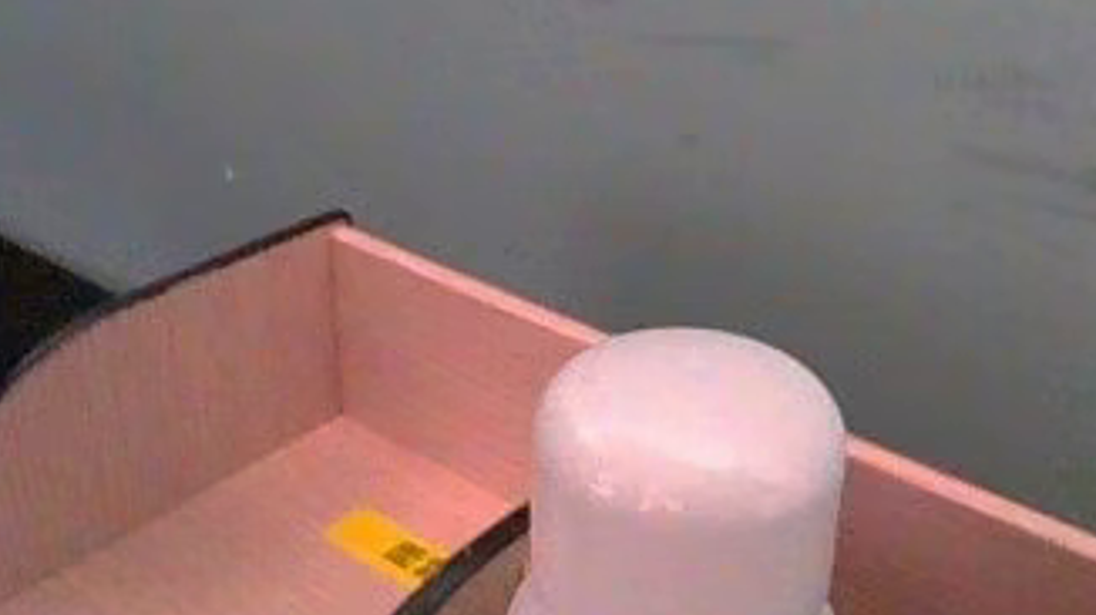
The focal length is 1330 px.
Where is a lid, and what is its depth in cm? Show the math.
Position in the image: (690, 445)
Edge pixels: (532, 502), (838, 502)
Span in pixels = 838 - 532 = 306 px
Actual span ≈ 3.2 cm
Distance from the camera = focal length * actual span / span in pixels = 1330 * 3.2 / 306 = 13.9 cm
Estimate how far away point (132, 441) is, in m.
0.295
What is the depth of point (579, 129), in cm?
38.5
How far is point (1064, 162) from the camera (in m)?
0.300
